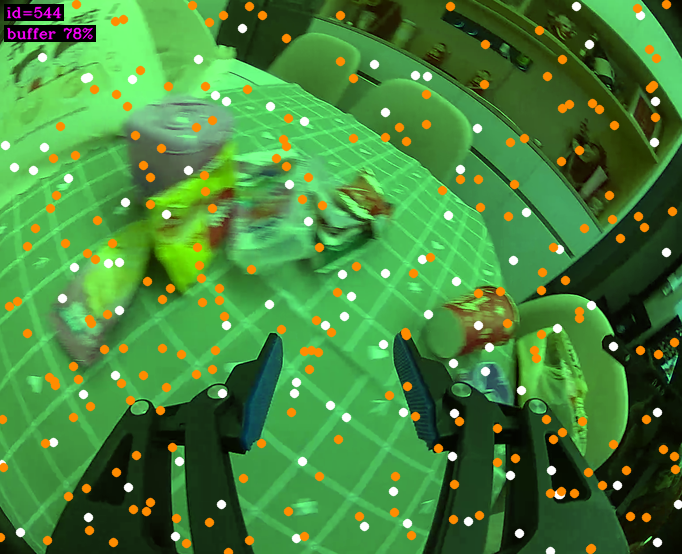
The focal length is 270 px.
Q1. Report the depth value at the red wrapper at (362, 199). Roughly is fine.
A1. ~0.25 meters.

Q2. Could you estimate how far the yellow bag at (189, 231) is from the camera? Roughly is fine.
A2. ~0.18 meters.

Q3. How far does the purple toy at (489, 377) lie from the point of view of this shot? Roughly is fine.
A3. ~0.23 meters.

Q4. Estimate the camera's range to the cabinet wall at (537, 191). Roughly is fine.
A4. ~0.86 meters.

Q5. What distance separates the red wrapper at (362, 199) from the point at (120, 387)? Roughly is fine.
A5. ~0.26 meters.

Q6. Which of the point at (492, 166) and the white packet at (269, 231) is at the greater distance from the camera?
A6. The point at (492, 166).

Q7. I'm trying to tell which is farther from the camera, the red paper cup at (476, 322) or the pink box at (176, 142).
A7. The red paper cup.

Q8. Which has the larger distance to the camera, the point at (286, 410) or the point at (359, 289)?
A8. The point at (359, 289).

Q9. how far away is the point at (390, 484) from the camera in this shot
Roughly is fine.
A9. ~0.17 meters.

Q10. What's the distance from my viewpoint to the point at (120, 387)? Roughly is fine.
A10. ~0.13 meters.

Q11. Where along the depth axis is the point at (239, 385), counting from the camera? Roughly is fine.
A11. ~0.08 meters.

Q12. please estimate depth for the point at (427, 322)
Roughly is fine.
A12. ~0.27 meters.

